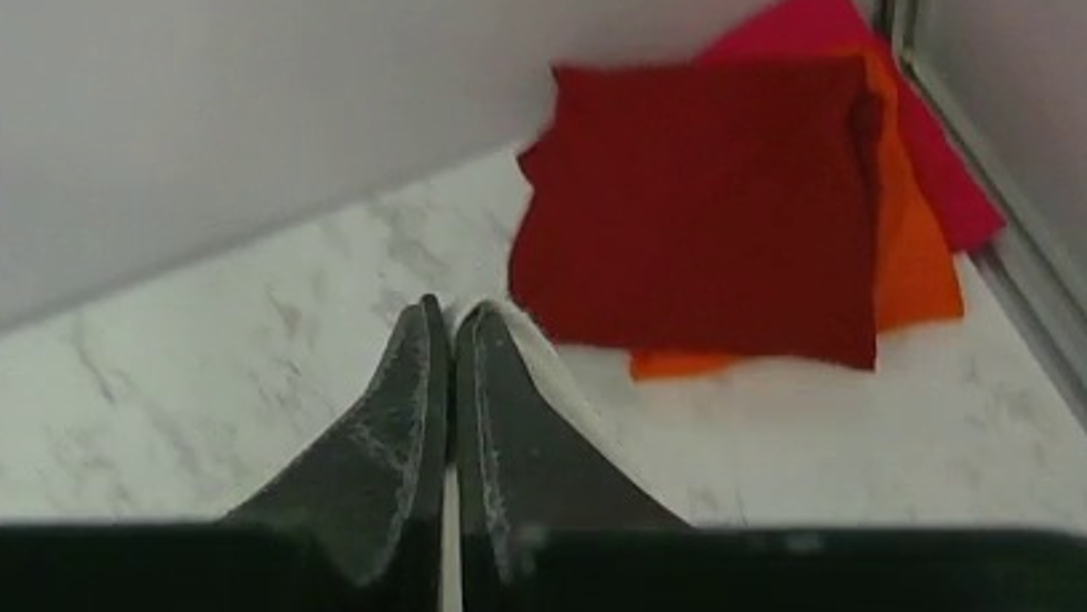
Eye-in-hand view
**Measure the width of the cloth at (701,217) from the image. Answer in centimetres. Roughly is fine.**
21 centimetres

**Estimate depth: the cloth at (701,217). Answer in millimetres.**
649 millimetres

